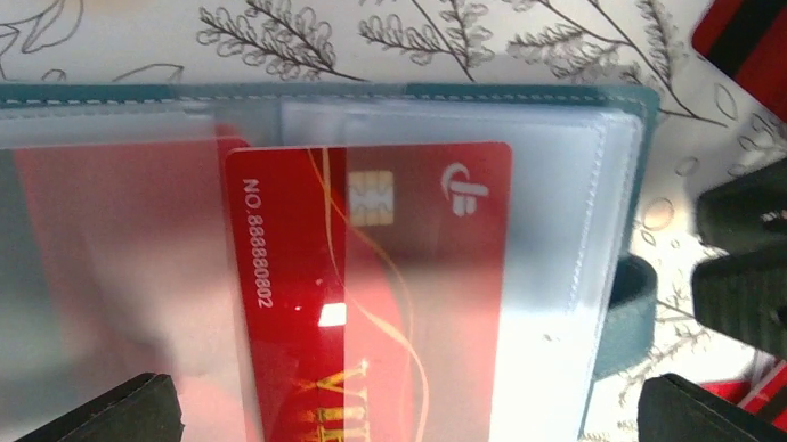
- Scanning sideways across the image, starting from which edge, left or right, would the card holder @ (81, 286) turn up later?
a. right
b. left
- a.
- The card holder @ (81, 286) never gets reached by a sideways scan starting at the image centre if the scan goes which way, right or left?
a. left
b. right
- b.
